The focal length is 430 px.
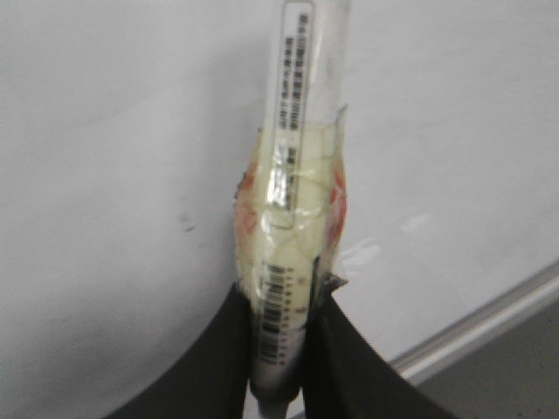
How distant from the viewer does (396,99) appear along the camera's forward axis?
6.25 inches

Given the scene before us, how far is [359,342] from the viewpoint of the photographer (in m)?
0.085

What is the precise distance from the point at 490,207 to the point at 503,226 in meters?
0.015

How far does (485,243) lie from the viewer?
20.0 cm

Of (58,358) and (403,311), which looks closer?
(58,358)

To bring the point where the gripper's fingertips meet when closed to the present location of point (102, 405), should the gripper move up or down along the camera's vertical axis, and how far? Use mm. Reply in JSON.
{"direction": "down", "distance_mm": 45}

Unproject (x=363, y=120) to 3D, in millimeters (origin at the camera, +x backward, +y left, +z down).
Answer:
(-157, -30, -26)

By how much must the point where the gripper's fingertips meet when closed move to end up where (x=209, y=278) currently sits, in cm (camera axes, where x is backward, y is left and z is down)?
(-4.0, 2.5, -0.2)

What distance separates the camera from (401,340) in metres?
0.203

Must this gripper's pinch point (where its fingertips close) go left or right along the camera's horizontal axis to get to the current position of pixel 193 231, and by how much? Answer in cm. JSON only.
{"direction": "left", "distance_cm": 2.9}

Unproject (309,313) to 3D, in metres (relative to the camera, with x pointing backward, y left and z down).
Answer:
(-0.094, -0.006, 0.027)

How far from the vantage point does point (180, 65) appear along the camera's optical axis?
0.130 meters

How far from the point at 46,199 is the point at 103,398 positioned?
0.259 ft

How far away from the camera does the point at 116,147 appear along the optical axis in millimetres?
131

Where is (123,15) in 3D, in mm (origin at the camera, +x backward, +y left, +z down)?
(-121, 44, -49)

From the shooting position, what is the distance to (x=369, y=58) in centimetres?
15.0

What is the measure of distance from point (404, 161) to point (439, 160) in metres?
0.017

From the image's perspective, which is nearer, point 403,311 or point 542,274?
point 403,311

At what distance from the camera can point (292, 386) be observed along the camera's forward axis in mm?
99

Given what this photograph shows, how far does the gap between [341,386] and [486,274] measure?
0.538 ft

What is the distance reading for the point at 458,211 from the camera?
0.187 meters

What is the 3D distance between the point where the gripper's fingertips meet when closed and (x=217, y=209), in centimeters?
4.7

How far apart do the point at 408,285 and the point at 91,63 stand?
152mm

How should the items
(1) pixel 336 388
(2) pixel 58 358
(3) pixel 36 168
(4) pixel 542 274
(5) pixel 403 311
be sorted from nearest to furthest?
1. (1) pixel 336 388
2. (3) pixel 36 168
3. (2) pixel 58 358
4. (5) pixel 403 311
5. (4) pixel 542 274

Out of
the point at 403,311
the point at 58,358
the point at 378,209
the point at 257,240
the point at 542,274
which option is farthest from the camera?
the point at 542,274

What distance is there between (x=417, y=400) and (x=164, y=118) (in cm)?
10.3

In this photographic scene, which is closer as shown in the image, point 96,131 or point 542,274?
point 96,131
